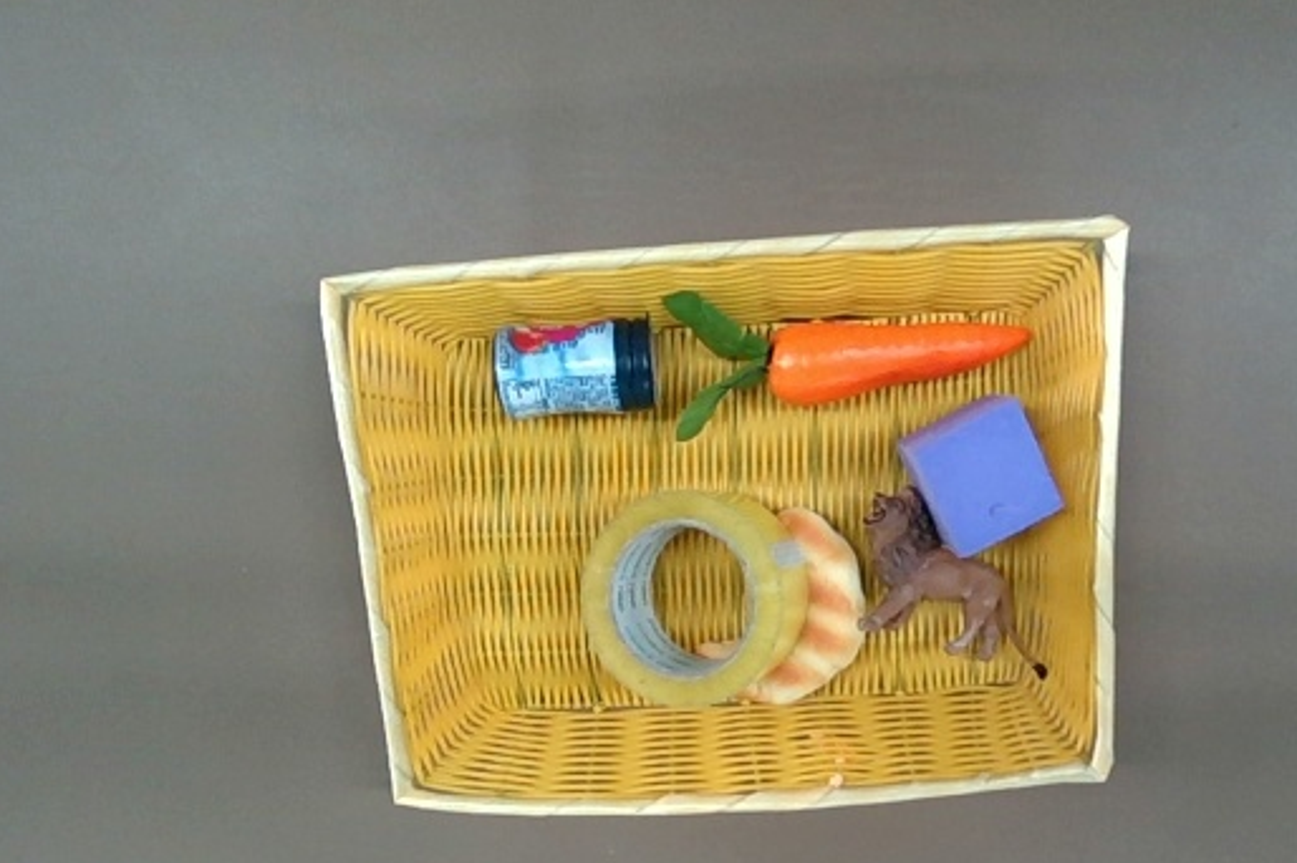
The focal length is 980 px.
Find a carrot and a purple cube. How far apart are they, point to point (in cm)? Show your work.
Carrot: pixel (836, 359), depth ~ 50.4 cm
Purple cube: pixel (975, 465), depth ~ 48.9 cm
Offset across the image ~ 8.8 cm
Depth offset = 50.4 - 48.9 = 1.5 cm
Distance = sqrt(offset across the image**2 + depth offset**2) = sqrt(8.8**2 + 1.5**2) = 8.9 cm
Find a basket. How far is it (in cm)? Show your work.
Pixel: (483, 505)
Edges: (363, 555), (1113, 500)
Size in pixels = sqrt((1113 - 363)**2 + (555 - 500)**2) = 752 px
Actual size ~ 38.2 cm
Depth = focal length * actual size / size in pixels = 980 * 38.2 / 752 = 49.8 cm
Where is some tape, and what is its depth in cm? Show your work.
Pixel: (629, 637)
Edges: (581, 598), (806, 598)
Size in pixels = 806 - 581 = 225 px
Actual size ~ 11.8 cm
Depth = focal length * actual size / size in pixels = 980 * 11.8 / 225 = 51.4 cm
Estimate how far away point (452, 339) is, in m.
0.526
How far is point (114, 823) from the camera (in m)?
0.587
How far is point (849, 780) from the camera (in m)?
0.526
